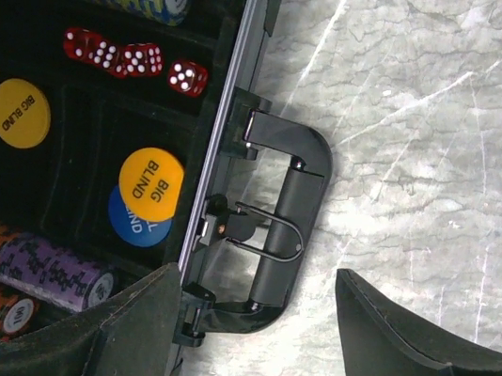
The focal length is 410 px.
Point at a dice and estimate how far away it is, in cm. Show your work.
Location: (188, 75)
Edges: (180, 92), (195, 63)
Apparent size = √((195 - 180)² + (92 - 63)²) = 33 px
True size ≈ 1.9 cm
Distance = focal length × true size / apparent size = 410 × 1.9 / 33 = 23.6 cm
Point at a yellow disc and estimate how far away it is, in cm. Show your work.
Location: (19, 103)
Edges: (20, 79), (20, 148)
Apparent size = 148 - 79 = 69 px
True size ≈ 4.7 cm
Distance = focal length × true size / apparent size = 410 × 4.7 / 69 = 27.9 cm
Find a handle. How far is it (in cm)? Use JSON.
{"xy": [276, 133], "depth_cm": 22.7}
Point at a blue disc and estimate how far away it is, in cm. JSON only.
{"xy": [143, 234], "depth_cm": 27.5}
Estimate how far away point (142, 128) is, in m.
0.268
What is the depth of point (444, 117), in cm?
23.5
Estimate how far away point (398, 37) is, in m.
0.232
